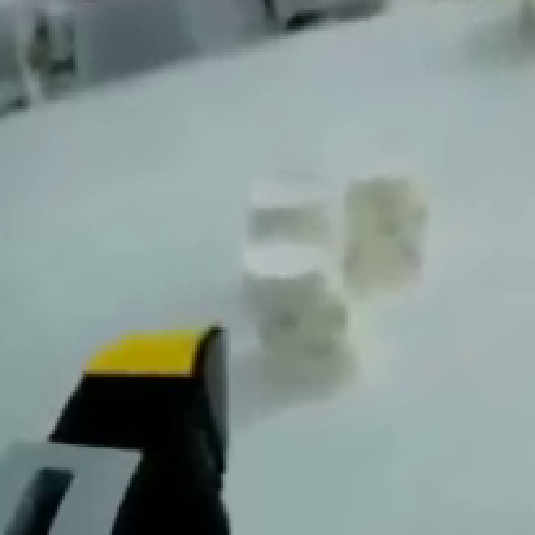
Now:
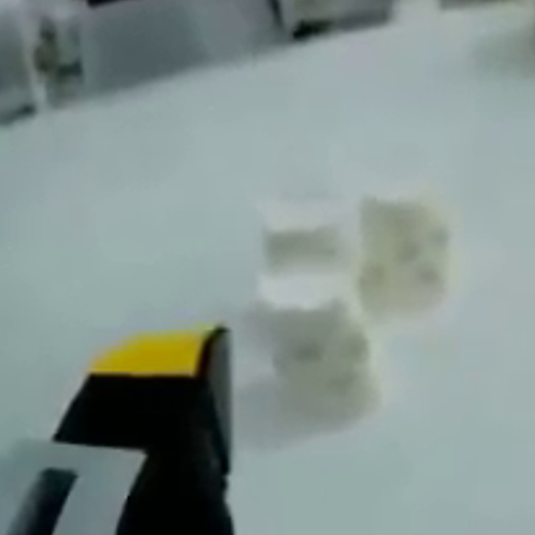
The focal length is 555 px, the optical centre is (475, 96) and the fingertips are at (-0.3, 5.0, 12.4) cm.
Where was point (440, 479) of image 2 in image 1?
[417, 448]
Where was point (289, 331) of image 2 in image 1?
[270, 299]
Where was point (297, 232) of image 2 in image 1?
[281, 209]
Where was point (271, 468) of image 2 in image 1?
[258, 440]
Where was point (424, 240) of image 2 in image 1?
[405, 218]
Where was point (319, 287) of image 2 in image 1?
[299, 257]
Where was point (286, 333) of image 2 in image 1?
[268, 302]
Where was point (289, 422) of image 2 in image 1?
[273, 391]
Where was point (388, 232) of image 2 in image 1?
[370, 210]
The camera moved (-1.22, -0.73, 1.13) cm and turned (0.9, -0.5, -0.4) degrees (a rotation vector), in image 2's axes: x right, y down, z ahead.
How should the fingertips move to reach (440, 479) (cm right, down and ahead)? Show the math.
In image 1: (417, 448)
Lens distortion: too large to triangulate
Depth ≈ 24.3 cm
Right of the camera ≈ -1.9 cm
Down from the camera ≈ 20.3 cm
Offset = (right, down, depth) - fingertips = (-1.9, 20.3, 24.3) - (-0.3, 5.0, 12.4) = (-1.6, 15.3, 11.9) cm
Would closing now pinch that exact spot? no
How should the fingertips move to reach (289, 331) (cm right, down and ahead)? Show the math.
In image 1: (270, 299)
Lens distortion: too large to triangulate
Depth ≈ 26.1 cm
Right of the camera ≈ -9.8 cm
Down from the camera ≈ 12.3 cm
Offset = (right, down, depth) - fingertips = (-9.8, 12.3, 26.1) - (-0.3, 5.0, 12.4) = (-9.5, 7.3, 13.7) cm
Would closing now pinch that exact spot? no
